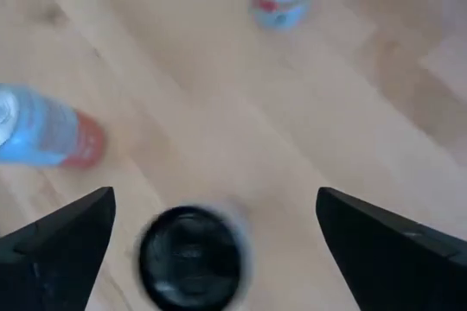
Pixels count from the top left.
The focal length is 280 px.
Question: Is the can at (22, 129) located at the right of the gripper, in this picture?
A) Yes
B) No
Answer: B

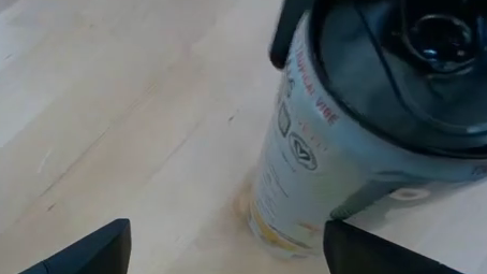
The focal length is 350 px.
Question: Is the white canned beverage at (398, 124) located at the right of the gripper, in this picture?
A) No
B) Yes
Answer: B

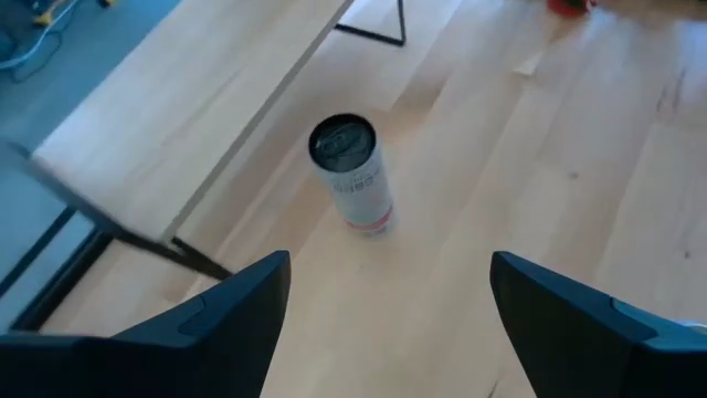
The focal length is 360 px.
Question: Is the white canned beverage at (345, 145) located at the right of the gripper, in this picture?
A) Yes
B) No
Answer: B

